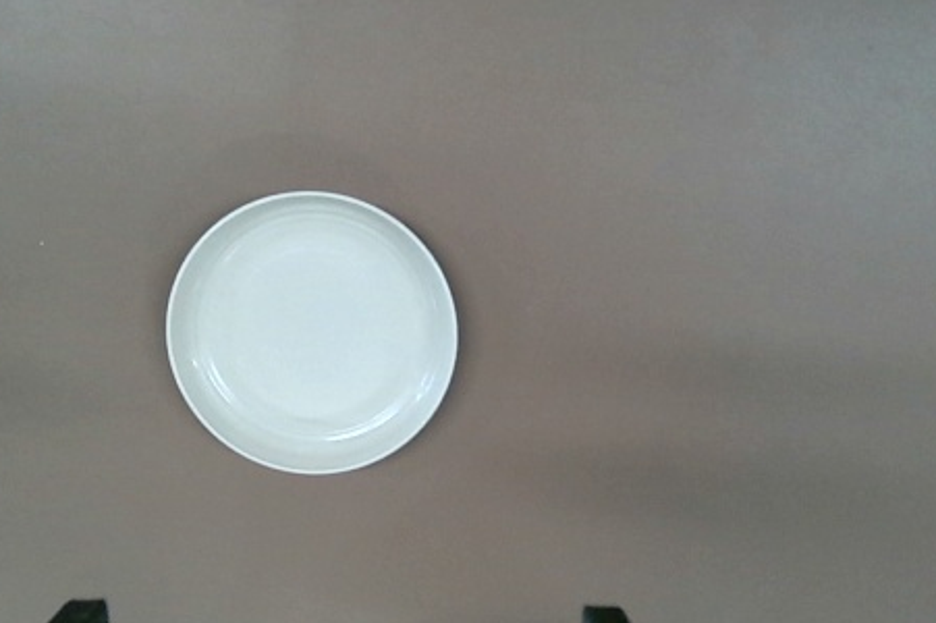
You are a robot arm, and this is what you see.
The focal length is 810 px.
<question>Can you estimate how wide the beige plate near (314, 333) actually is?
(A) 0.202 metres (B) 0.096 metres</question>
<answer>(A)</answer>
